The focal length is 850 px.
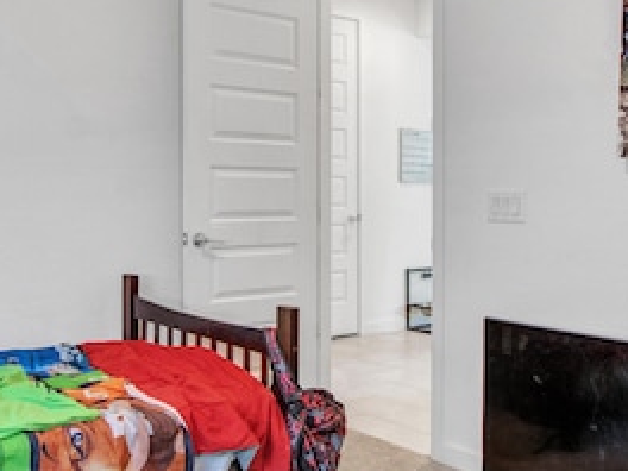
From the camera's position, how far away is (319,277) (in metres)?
4.07

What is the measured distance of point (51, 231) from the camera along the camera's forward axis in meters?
3.31

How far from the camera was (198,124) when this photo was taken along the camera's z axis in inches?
140

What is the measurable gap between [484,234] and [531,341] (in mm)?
508

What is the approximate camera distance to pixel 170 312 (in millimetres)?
3198

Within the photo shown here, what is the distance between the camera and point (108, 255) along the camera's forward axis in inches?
137

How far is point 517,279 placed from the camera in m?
3.19

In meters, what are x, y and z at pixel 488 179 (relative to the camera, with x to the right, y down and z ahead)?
(0.66, -0.21, 3.26)

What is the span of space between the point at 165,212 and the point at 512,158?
1471 mm

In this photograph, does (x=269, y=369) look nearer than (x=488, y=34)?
Yes

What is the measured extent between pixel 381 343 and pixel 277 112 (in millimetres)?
2623

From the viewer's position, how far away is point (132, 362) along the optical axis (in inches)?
113

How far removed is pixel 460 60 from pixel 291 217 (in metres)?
1.09

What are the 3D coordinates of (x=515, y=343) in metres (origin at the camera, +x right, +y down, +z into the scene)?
(0.69, 0.37, 3.00)

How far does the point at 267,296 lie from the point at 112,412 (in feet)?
5.33

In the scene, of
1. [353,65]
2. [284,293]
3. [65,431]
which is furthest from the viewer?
[353,65]

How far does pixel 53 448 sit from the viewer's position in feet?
6.99

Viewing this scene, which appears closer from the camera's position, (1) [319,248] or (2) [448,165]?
(2) [448,165]

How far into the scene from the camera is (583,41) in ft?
9.64

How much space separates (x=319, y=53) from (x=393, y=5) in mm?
2593

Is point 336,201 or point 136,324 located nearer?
point 136,324

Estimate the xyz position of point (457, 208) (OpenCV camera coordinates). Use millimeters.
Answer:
(560, -111, 3376)

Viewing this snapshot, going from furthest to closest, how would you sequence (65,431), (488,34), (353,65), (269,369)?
(353,65) → (488,34) → (269,369) → (65,431)
